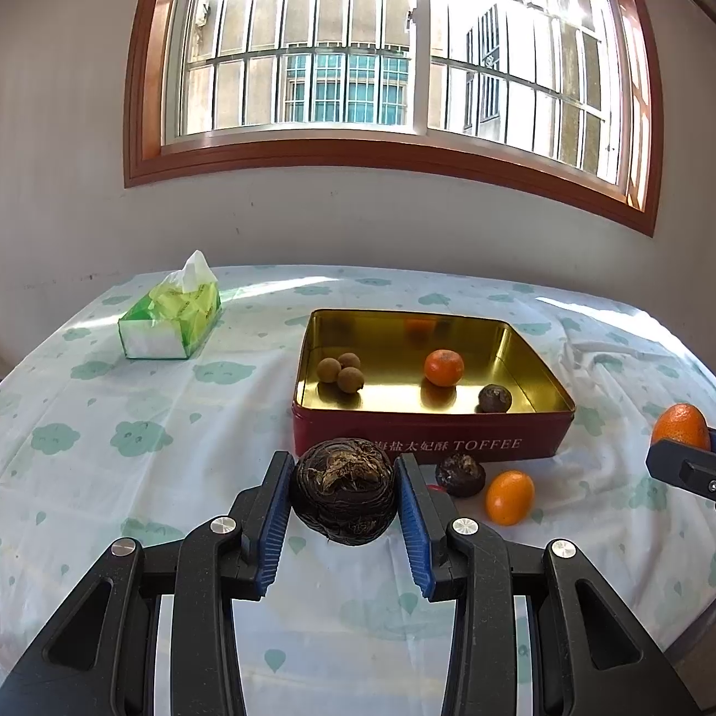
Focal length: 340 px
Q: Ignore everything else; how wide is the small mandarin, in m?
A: 0.04 m
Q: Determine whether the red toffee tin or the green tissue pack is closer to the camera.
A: the red toffee tin
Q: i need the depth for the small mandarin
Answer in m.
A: 0.33 m
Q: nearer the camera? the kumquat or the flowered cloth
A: the kumquat
